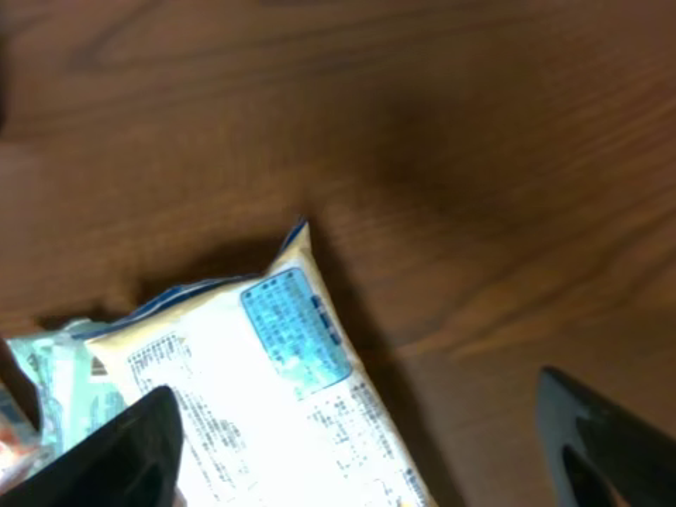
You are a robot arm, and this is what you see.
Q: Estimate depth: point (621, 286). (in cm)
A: Roughly 25.7 cm.
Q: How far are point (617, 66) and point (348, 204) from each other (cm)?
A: It comes to 18.7 cm.
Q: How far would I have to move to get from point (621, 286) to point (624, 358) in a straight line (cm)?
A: I get 4.0 cm.
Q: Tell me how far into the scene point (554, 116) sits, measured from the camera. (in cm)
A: It's 27.5 cm away.
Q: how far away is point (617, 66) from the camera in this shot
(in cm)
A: I'd estimate 27.6 cm.
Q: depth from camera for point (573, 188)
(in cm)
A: 26.8 cm, roughly.
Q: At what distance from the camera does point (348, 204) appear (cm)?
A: Estimated at 27.8 cm.
